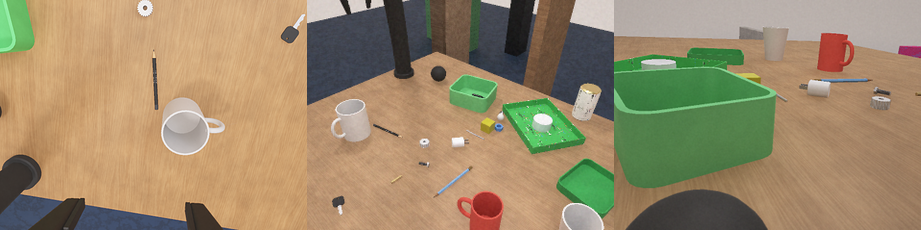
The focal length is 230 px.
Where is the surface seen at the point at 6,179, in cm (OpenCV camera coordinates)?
(-31.0, 13.6, 47.5)

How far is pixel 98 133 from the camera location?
524 millimetres

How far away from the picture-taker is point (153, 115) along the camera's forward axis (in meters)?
0.50

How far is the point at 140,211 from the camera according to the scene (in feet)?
1.90

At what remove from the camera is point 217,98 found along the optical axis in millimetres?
483

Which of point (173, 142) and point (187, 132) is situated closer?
point (173, 142)

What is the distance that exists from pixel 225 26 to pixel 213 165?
0.999 feet

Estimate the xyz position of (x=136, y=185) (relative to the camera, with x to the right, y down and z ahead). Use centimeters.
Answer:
(-4.2, 17.5, 55.8)

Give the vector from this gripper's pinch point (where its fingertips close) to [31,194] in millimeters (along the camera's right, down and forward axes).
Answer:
(-307, 162, 474)

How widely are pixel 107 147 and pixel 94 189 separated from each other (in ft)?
0.41

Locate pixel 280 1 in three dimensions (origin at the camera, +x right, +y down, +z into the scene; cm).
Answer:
(23.7, -21.4, 42.3)

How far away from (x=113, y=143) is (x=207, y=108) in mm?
229

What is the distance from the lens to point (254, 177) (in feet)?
1.74

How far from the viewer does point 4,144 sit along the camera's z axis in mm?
548

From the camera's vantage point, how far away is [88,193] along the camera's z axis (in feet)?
1.88

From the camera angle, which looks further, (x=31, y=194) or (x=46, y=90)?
(x=31, y=194)

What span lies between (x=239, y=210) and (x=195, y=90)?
0.32m

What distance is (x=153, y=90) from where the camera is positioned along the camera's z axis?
0.49 metres

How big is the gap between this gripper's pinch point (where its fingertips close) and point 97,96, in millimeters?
412

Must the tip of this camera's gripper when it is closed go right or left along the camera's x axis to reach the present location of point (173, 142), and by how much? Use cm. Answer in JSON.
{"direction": "right", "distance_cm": 5.0}

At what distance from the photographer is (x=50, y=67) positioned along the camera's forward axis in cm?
48.7

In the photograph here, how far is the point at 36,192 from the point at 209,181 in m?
0.44

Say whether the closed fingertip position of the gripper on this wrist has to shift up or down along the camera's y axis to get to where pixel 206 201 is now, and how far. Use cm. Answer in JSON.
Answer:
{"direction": "down", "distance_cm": 17.0}

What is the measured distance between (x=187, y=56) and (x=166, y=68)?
1.94 inches

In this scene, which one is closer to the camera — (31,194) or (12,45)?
(12,45)

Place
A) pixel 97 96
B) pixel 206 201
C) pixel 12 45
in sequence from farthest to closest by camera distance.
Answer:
pixel 206 201, pixel 97 96, pixel 12 45

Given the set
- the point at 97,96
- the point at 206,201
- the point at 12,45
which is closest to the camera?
the point at 12,45
